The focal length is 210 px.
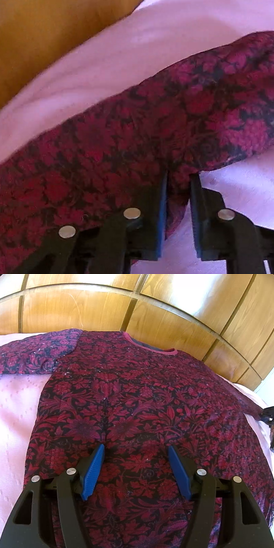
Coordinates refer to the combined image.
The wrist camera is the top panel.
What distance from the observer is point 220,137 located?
4.29 inches

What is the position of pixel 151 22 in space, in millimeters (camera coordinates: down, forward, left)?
(-169, 278, -16)

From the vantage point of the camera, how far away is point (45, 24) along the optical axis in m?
0.341

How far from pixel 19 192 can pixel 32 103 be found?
0.134 m

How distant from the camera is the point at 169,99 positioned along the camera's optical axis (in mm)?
153

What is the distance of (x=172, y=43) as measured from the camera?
0.229m

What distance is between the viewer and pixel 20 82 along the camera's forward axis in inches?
15.02

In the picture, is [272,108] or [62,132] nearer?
[272,108]

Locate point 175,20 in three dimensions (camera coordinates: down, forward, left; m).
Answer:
(-0.164, 0.259, -0.050)

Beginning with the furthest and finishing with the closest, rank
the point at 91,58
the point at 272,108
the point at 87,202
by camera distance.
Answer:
1. the point at 91,58
2. the point at 87,202
3. the point at 272,108

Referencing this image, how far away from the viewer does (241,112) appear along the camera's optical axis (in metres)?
0.107

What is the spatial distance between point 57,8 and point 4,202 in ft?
1.152

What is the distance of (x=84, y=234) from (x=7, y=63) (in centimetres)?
40.7

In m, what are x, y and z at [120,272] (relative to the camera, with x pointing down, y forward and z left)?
(0.039, 0.051, 0.006)

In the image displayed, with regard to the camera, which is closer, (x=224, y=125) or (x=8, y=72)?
(x=224, y=125)

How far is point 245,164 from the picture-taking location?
0.410 feet

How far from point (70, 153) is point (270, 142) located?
14.7 cm

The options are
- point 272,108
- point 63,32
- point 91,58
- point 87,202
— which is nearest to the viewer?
point 272,108

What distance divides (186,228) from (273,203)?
5.8 centimetres

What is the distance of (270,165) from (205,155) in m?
0.054

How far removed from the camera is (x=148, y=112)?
0.516 ft

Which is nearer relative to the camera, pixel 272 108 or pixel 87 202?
pixel 272 108

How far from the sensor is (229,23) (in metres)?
0.220
